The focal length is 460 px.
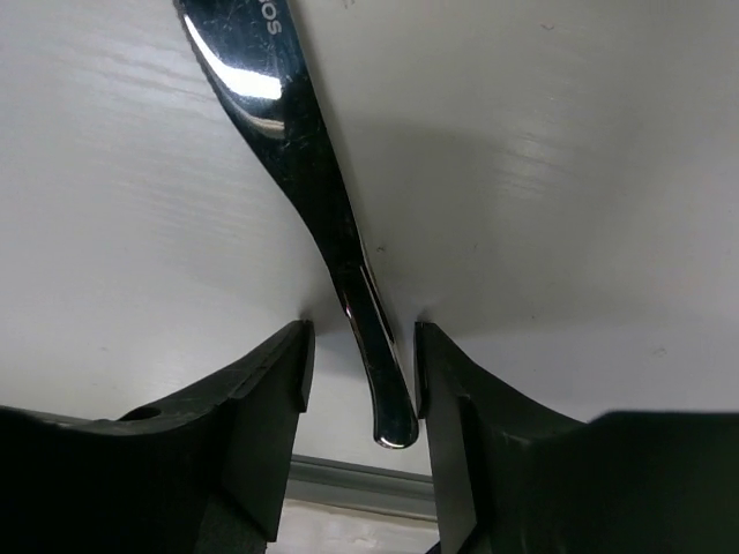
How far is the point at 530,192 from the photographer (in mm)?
109

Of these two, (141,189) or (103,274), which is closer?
(141,189)

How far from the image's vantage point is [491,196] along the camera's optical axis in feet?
0.363

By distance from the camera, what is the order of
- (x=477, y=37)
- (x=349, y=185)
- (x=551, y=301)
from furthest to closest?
(x=551, y=301), (x=349, y=185), (x=477, y=37)

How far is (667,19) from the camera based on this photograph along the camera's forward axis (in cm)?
8.2

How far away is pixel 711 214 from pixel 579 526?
10.3 cm

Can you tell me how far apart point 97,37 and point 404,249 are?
8.3 cm

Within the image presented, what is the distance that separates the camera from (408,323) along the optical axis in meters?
0.145

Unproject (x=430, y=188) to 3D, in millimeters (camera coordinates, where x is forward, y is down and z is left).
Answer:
(110, -21, -12)

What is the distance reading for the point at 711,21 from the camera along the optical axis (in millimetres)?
82

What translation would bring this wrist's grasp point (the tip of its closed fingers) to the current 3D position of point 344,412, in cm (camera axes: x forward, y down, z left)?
(3.6, 3.8, 0.9)

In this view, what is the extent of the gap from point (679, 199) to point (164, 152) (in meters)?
0.124

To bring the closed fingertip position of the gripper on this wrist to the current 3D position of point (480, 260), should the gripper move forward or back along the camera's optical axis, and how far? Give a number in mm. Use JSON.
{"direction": "back", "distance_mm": 24}

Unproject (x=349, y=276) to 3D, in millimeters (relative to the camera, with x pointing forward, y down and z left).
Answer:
(128, 1, 9)

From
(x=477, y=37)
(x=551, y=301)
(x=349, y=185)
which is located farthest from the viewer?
(x=551, y=301)

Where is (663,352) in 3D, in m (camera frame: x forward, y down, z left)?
(0.147, 0.026, -0.093)

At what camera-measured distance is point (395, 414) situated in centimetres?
17.1

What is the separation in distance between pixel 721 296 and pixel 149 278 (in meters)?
0.169

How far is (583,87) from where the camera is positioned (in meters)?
0.091

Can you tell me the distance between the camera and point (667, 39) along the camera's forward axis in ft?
0.277

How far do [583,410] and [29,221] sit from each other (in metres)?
0.195

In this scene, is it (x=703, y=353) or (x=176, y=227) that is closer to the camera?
(x=176, y=227)

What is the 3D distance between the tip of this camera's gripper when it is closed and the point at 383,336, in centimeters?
0.9

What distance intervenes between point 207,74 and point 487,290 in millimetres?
91

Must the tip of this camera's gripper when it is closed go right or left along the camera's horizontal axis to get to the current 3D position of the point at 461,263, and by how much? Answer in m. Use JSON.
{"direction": "right", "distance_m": 0.028}

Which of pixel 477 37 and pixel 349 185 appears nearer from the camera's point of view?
pixel 477 37

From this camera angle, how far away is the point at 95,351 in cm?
16.7
